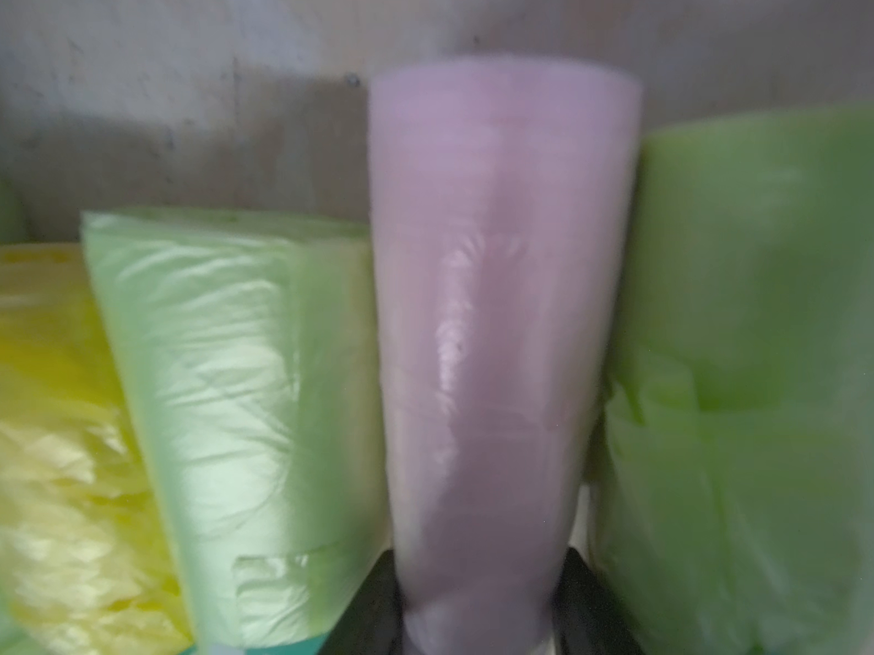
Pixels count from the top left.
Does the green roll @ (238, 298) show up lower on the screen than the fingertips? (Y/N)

N

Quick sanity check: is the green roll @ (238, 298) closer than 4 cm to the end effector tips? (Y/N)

N

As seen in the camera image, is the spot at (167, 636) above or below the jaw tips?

below

